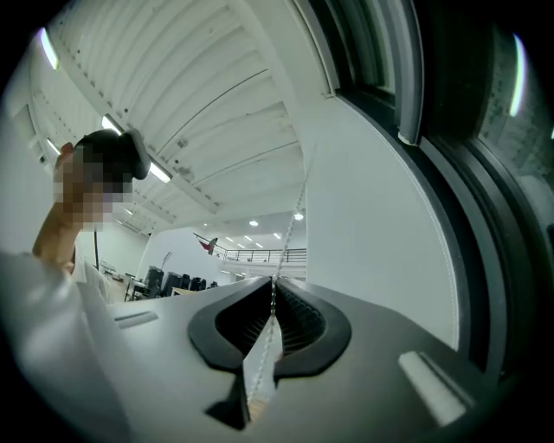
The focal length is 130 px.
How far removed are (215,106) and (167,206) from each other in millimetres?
2704

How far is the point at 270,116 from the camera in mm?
981

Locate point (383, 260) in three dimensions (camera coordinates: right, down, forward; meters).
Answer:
(0.146, 0.061, 0.146)

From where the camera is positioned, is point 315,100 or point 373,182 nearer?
point 373,182

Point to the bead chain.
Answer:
(290, 226)

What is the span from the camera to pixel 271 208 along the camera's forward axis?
1.820 metres

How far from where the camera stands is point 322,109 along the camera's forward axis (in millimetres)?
453

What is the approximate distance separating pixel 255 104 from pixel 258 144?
41.4 centimetres

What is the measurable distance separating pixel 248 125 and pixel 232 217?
4.836 feet

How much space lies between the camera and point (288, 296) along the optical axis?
8.2cm

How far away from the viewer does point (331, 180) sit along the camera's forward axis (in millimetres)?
258

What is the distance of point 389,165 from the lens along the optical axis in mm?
200

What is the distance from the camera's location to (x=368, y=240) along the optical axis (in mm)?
169

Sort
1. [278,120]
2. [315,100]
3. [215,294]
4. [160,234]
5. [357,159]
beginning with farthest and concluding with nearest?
[160,234] → [278,120] → [315,100] → [357,159] → [215,294]

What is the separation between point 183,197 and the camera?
2171mm

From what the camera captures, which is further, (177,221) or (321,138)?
(177,221)

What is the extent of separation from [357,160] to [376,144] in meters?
0.070

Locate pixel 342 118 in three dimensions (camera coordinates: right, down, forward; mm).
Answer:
(220, -335, 352)
